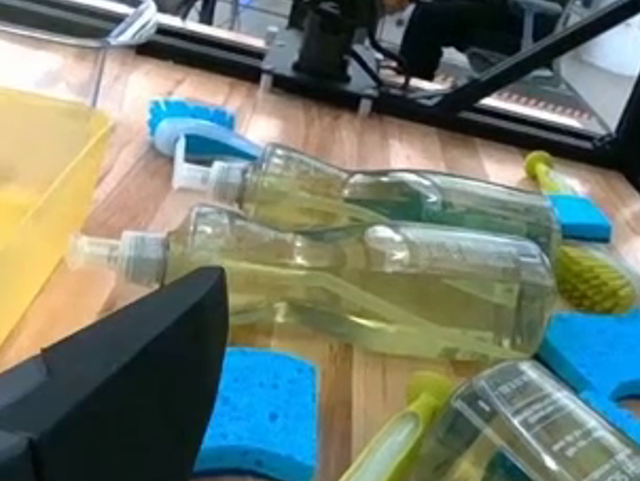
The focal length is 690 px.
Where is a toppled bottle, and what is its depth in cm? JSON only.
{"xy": [295, 193], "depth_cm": 41.7}
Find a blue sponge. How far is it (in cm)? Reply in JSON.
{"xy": [263, 424], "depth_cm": 30.5}
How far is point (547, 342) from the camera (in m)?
0.42
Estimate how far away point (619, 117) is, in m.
0.86
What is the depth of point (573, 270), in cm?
50.9
